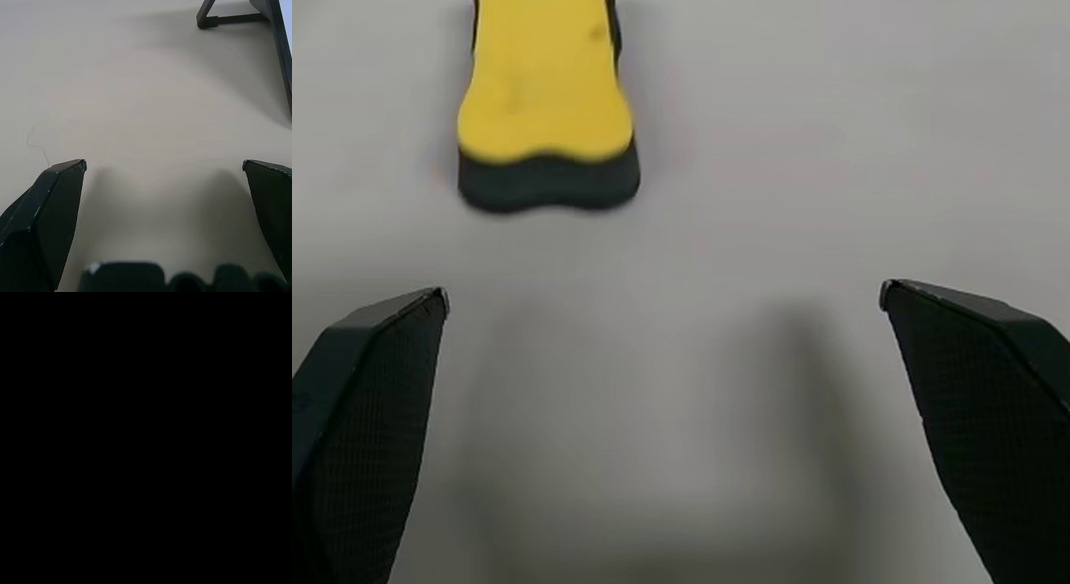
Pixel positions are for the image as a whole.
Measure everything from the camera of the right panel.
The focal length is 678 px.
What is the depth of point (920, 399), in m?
0.094
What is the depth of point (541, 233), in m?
0.140
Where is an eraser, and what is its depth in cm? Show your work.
Position in the image: (546, 83)
Endpoints: (467, 87), (621, 82)
Span in the image = √((621 - 467)² + (87 - 82)²) = 154 px
Real span ≈ 3.3 cm
Depth = focal length · real span / span in the image = 678 · 3.3 / 154 = 14.5 cm
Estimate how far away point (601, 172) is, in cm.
14.1
